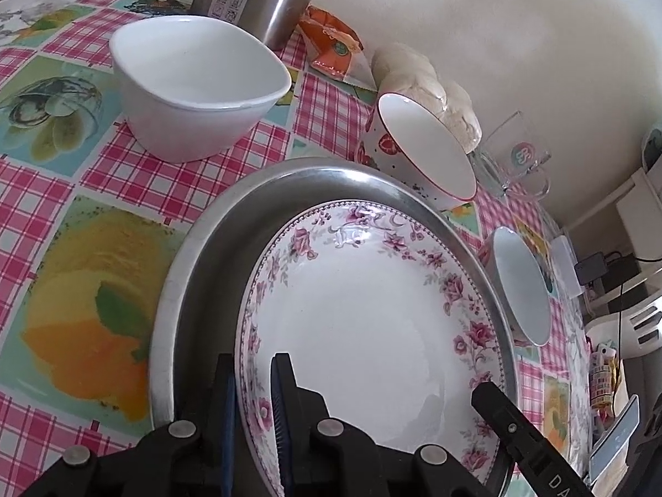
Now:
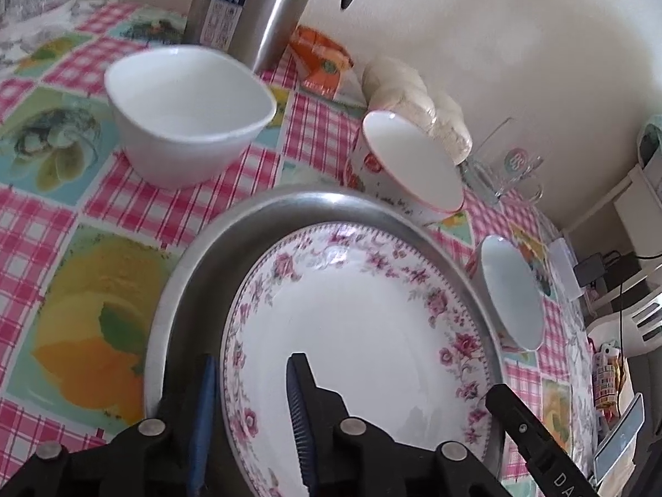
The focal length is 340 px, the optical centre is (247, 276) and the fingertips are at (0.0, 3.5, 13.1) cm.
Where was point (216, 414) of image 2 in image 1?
[235, 408]
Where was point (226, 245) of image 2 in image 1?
[239, 218]
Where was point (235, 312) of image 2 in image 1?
[251, 291]
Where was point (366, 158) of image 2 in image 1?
[381, 140]
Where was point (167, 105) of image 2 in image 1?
[176, 72]
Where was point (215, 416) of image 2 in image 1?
[235, 410]
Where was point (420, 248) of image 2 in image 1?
[437, 232]
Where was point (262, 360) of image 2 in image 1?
[276, 344]
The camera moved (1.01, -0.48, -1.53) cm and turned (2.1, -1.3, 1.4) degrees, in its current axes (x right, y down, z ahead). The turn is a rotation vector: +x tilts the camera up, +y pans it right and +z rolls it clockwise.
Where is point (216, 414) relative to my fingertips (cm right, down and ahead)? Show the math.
Same point in image 1: (235, 408)
Lens distortion: small
With the camera's turn undone = (235, 408) rotated by (-2.1, 1.3, -1.4) degrees = (246, 423)
Disparity in x = 246 - 216 = 30 px
Pixels from centre = 246 - 247 = -1 px
Depth = (focal length * move right - pixels from centre * move ahead) / disparity = (340 * 1.01 - (-1) * (-1.53)) / 30 = (343.4 - 1.53) / 30 = 341.87 / 30 = 11.4 cm
Right of the camera: about -1.1 cm
Down from the camera: about 4.9 cm
From the fingertips = (right, down, depth) - fingertips = (-1.1, 4.9, 11.4) - (0.0, 3.5, 13.1) = (-1.1, 1.4, -1.7) cm
Between the fingers? yes
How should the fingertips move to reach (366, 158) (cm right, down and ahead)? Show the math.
Same point in image 1: (381, 140)
Lens distortion: too large to triangulate
Estimated depth: about 23.7 cm
Right of the camera: about 9.1 cm
Down from the camera: about -9.0 cm
From the fingertips = (right, down, depth) - fingertips = (9.1, -9.0, 23.7) - (0.0, 3.5, 13.1) = (9.1, -12.5, 10.6) cm
Between the fingers? no
